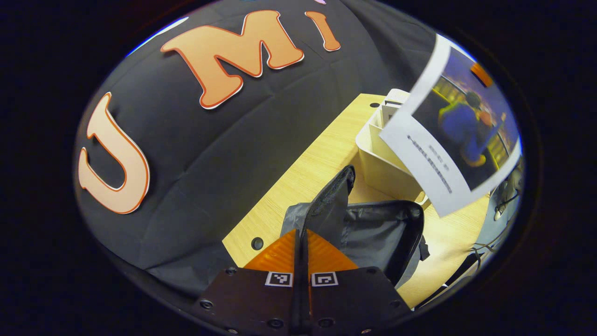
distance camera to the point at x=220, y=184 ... 16 in.
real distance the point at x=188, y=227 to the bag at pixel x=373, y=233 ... 22 in.
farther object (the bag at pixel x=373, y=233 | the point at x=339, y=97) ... The point at x=339, y=97.
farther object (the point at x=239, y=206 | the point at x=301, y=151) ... The point at x=301, y=151.
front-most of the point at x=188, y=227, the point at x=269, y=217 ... The point at x=188, y=227.
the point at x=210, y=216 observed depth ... 17 in.
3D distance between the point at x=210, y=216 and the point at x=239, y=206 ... 5 in.
